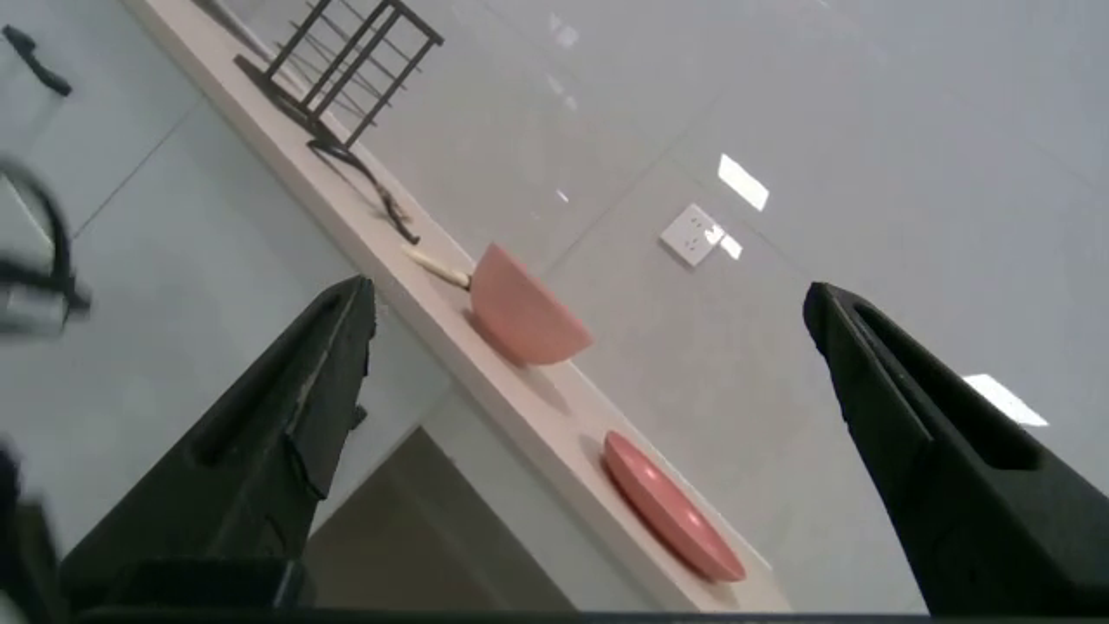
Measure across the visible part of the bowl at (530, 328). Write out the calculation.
Real size ≈ 12.1 cm
Edges: (474, 272), (562, 360)
Size in pixels = sqrt((562 - 474)^2 + (360 - 272)^2) = 124 px
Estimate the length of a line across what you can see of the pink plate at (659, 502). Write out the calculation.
Real size ≈ 15.1 cm
Edges: (605, 442), (730, 581)
Size in pixels = sqrt((730 - 605)^2 + (581 - 442)^2) = 187 px
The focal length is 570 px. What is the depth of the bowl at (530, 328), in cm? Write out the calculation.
Distance from the camera = focal length * real size / size in pixels = 570 * 12.1 / 124 = 55.6 cm
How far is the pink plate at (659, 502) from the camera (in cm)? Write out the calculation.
Distance from the camera = focal length * real size / size in pixels = 570 * 15.1 / 187 = 46.0 cm
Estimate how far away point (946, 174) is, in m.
0.91
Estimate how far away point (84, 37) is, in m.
0.60
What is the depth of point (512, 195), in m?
1.08
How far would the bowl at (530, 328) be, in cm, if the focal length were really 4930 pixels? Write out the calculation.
Distance from the camera = focal length * real size / size in pixels = 4930 * 12.1 / 124 = 481.1 cm
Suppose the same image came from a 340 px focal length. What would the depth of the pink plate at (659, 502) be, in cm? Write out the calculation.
Distance from the camera = focal length * real size / size in pixels = 340 * 15.1 / 187 = 27.5 cm
